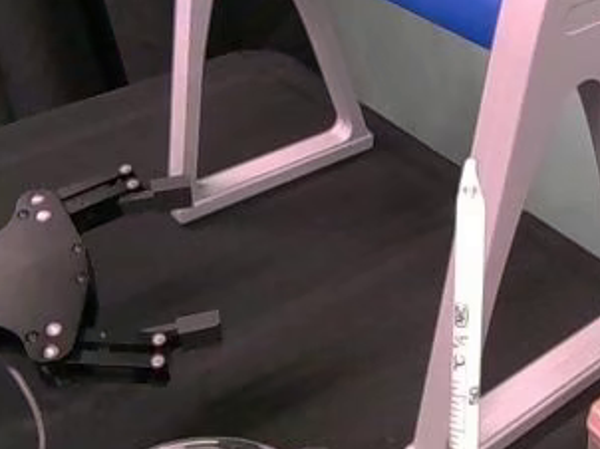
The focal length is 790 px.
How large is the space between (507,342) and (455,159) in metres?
0.672

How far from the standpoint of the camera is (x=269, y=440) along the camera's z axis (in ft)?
1.362

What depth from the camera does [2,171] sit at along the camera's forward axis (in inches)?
26.29

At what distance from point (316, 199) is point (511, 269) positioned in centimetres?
15.6

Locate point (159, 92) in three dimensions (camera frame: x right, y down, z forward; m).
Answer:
(-0.124, -0.121, 0.741)

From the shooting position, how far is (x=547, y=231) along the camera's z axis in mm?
516

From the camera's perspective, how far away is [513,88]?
0.893 feet

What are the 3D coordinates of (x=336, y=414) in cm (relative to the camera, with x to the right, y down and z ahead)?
(2.1, 10.0, 42.0)

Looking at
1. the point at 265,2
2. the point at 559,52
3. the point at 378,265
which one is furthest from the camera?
the point at 265,2

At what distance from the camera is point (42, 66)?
103.3cm

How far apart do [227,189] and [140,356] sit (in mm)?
244

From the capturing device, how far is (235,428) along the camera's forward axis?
42.5 centimetres

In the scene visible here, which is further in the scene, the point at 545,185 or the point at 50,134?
the point at 545,185

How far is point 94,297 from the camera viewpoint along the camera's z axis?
0.371 metres

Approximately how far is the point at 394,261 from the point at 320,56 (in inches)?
6.84

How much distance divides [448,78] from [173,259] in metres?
0.602

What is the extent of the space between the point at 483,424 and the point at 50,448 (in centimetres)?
22.3

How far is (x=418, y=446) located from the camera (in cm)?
37.3

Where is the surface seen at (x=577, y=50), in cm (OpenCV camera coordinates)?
(10.1, -6.4, 27.3)

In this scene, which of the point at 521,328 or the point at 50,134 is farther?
the point at 50,134

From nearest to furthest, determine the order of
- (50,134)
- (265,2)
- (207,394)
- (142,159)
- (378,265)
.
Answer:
(207,394)
(378,265)
(142,159)
(50,134)
(265,2)

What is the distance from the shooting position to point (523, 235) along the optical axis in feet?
1.691
